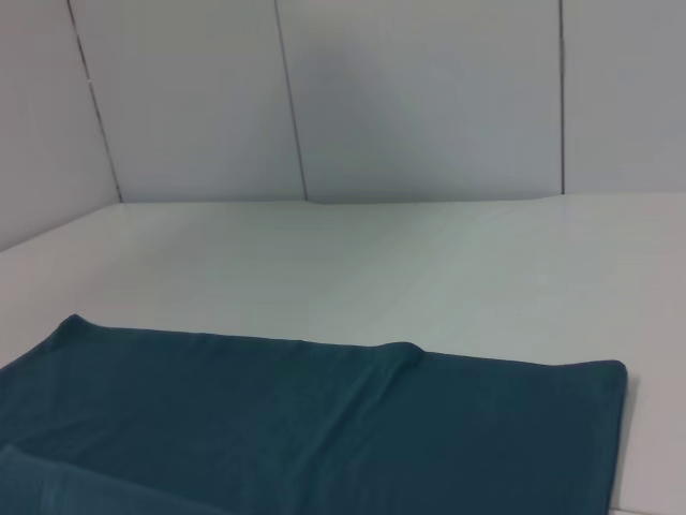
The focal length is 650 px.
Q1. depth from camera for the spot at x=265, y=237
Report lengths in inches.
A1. 35.6

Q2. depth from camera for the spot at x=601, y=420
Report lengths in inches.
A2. 16.8

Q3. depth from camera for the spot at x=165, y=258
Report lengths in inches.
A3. 34.7

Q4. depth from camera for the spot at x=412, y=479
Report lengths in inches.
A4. 15.6

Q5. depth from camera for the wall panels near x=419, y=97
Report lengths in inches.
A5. 35.2

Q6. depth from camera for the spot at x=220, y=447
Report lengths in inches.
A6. 17.8

